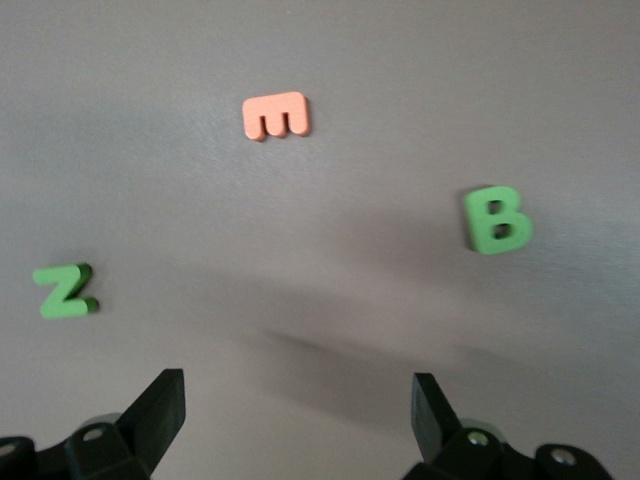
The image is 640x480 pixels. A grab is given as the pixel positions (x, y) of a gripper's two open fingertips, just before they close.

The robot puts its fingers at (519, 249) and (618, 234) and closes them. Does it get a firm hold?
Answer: No

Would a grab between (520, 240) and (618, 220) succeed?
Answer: No

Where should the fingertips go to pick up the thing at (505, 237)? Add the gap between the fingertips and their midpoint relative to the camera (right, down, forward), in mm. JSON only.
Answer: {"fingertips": [[445, 230], [547, 206]], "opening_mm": 48, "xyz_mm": [84, -12, 187]}

